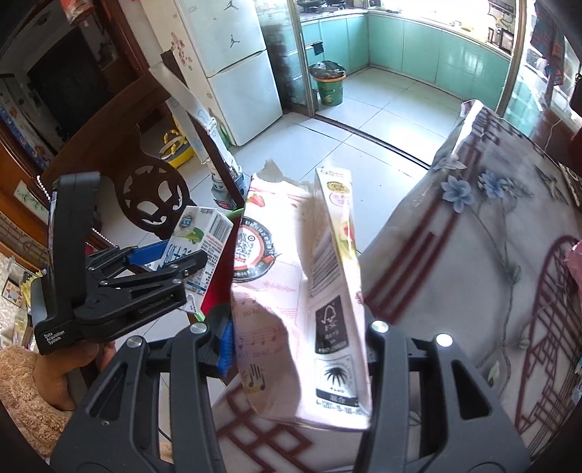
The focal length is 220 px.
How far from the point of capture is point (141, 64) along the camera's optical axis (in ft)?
3.396

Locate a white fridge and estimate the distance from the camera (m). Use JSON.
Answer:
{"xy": [233, 66], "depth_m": 1.101}

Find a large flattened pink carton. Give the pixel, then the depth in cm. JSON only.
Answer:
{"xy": [291, 291], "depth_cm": 9.0}

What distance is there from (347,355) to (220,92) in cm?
150.6

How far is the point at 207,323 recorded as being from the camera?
8.4cm

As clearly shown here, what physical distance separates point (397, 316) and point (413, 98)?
2194 millimetres

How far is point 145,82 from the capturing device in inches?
11.99

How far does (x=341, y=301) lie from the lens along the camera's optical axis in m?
0.077

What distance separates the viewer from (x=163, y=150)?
155.0 centimetres

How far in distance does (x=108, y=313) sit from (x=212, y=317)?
0.230 ft

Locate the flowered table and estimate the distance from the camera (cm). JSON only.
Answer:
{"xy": [473, 255], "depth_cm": 20.7}

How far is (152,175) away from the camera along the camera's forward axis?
1.388 feet

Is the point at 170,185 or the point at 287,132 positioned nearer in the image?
the point at 170,185

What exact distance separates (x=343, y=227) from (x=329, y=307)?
0.032 meters

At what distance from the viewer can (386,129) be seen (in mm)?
1416

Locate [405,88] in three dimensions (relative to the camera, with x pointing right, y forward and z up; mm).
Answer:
(1169, 1715, 1413)

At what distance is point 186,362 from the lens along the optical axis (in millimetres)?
56

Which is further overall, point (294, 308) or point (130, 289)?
point (130, 289)

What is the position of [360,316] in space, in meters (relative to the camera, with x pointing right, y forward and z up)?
(0.025, 0.072, -0.031)

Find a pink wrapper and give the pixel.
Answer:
(575, 262)

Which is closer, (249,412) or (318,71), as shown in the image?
(249,412)
